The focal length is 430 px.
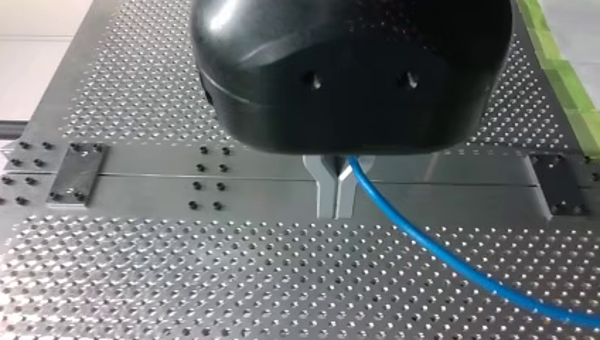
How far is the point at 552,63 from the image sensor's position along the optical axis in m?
0.719

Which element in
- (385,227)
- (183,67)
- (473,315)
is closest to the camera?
(473,315)

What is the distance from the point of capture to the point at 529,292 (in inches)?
18.91

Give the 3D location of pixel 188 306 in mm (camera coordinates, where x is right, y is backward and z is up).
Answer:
(-124, -461, -132)

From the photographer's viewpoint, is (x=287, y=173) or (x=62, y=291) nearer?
(x=62, y=291)

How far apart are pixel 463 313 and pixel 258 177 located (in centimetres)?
29.3

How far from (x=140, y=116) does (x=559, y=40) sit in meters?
0.718

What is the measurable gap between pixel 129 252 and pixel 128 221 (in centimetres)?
4.4

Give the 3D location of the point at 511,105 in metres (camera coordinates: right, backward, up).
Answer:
(0.314, -0.657, 0.118)

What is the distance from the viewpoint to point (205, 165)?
57.5 cm

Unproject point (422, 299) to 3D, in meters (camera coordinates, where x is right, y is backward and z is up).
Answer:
(0.129, -0.472, -0.127)

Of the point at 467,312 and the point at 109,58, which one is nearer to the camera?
the point at 467,312

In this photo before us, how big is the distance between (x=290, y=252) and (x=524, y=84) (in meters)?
0.473

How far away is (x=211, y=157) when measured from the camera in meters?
0.583

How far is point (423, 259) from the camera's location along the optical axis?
0.500m

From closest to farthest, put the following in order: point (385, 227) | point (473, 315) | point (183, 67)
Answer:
point (473, 315) → point (385, 227) → point (183, 67)

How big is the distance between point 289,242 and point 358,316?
0.115 m

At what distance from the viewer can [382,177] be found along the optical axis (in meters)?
0.570

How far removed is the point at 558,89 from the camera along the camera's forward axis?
2.230 feet

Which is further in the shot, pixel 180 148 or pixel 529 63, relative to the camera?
pixel 529 63

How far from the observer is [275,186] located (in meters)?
0.558

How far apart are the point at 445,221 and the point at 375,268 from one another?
11.2 centimetres

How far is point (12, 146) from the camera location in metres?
0.624
